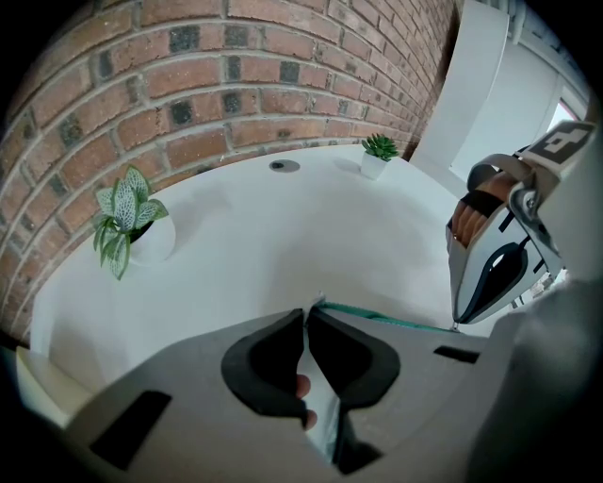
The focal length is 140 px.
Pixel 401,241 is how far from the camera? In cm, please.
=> 17.1 cm
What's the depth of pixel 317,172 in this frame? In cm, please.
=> 25.3 cm
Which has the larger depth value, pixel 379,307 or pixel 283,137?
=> Pixel 283,137
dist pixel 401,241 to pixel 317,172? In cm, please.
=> 18.8 cm
